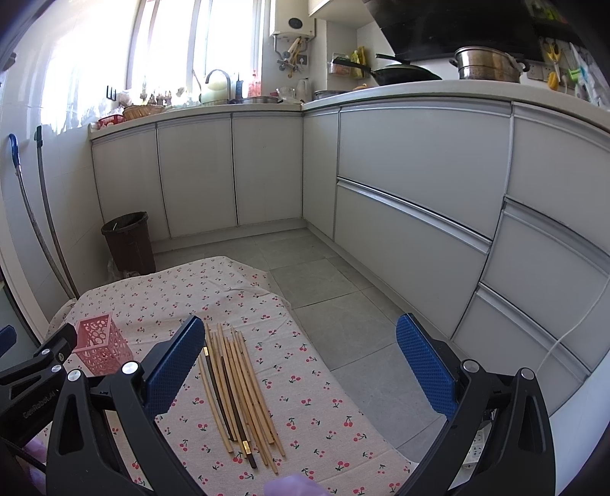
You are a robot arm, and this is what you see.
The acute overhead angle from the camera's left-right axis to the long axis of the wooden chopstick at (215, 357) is 66°.
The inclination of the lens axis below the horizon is 28°.
